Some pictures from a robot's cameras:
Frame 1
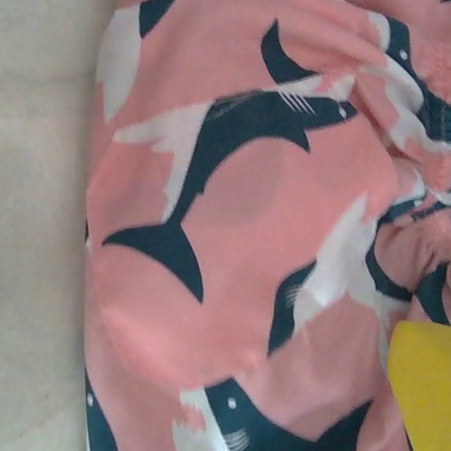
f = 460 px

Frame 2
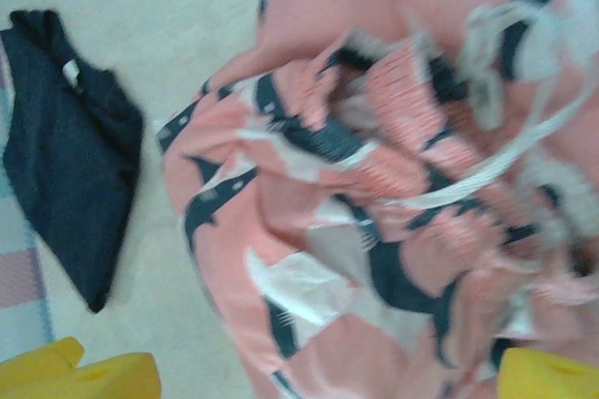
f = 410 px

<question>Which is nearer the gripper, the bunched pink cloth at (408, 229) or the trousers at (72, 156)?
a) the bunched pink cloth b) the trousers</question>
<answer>a</answer>
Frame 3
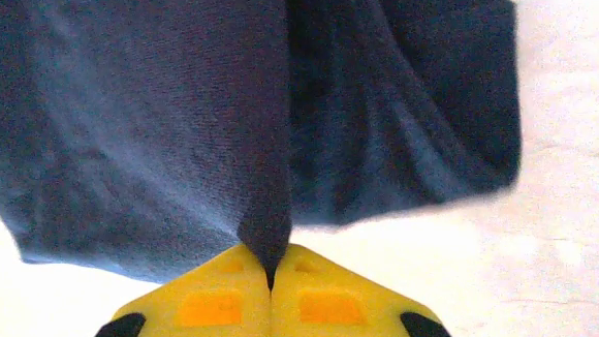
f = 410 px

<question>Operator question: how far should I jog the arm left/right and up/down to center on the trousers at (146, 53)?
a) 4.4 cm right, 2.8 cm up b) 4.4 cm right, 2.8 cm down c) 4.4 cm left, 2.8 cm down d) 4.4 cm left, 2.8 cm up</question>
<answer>d</answer>
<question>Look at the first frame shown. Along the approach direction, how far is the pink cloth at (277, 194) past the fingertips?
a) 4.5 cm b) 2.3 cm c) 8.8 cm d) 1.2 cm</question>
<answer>c</answer>
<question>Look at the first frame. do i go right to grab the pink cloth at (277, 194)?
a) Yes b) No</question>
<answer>a</answer>
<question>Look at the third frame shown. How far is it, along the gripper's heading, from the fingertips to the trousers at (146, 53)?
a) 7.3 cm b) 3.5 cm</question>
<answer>a</answer>
